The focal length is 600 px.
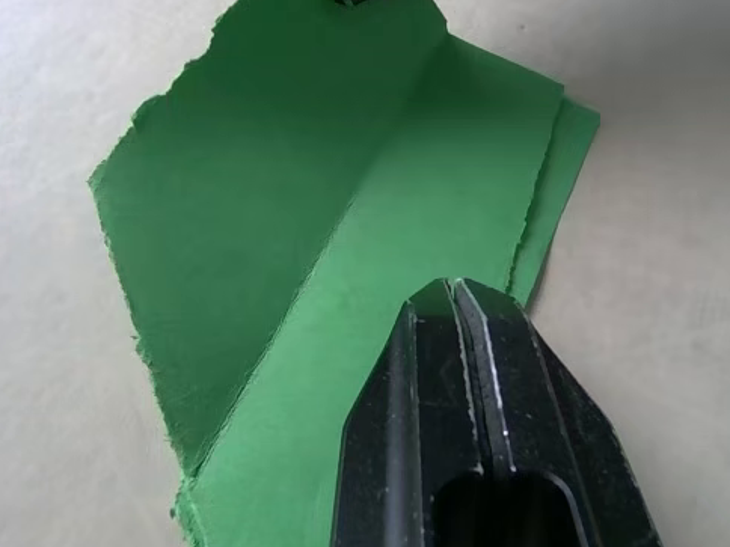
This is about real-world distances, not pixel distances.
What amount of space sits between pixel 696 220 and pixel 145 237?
11.3 centimetres

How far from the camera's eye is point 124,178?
9.8cm

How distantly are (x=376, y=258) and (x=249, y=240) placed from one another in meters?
0.024

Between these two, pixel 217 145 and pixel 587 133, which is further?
pixel 587 133

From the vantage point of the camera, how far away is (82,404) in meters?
0.103

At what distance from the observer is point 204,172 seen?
10.3cm

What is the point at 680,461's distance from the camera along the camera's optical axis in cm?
10.0

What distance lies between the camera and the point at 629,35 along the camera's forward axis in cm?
15.6

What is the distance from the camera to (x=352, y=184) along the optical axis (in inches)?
4.82

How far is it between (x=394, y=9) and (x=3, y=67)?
0.094 metres

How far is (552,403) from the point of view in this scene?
6.4cm

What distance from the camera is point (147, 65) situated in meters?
0.147

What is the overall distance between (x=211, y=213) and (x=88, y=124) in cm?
5.3

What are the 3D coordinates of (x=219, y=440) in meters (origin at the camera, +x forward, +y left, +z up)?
(0.095, 0.023, -0.026)

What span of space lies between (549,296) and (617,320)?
0.046ft

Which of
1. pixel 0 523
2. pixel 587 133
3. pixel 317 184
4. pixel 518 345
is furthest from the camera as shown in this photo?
pixel 587 133

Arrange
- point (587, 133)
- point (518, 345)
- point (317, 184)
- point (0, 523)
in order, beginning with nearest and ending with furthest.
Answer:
point (518, 345) → point (0, 523) → point (317, 184) → point (587, 133)

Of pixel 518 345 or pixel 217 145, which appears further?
pixel 217 145

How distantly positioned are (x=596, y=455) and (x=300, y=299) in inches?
2.42

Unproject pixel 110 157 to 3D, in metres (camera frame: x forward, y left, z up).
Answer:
(0.097, 0.041, 0.019)

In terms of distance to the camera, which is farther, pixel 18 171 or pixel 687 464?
pixel 18 171

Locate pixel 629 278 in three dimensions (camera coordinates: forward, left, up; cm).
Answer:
(11.9, -5.4, -0.1)

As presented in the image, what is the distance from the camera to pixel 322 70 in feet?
0.386
